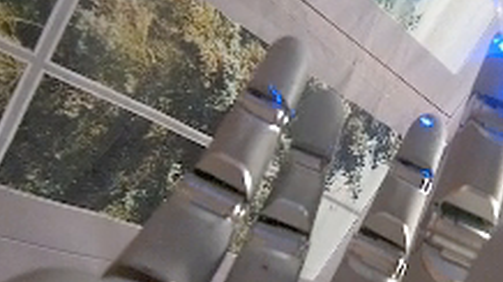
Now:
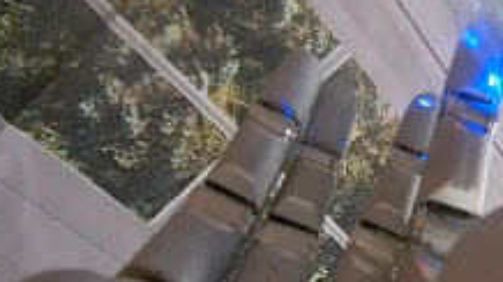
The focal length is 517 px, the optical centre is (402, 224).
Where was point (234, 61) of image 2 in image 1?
out of view
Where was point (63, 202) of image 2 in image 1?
out of view
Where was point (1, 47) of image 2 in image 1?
out of view
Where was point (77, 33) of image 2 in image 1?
out of view
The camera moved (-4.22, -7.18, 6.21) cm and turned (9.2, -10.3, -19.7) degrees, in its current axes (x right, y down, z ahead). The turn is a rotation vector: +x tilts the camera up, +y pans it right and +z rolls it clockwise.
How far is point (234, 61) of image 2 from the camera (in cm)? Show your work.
Match in image 1: out of view, so can't triangulate
Estimated depth ≈ 40.5 cm
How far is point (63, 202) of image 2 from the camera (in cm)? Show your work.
Match in image 1: out of view, so can't triangulate
Estimated depth ≈ 43.6 cm
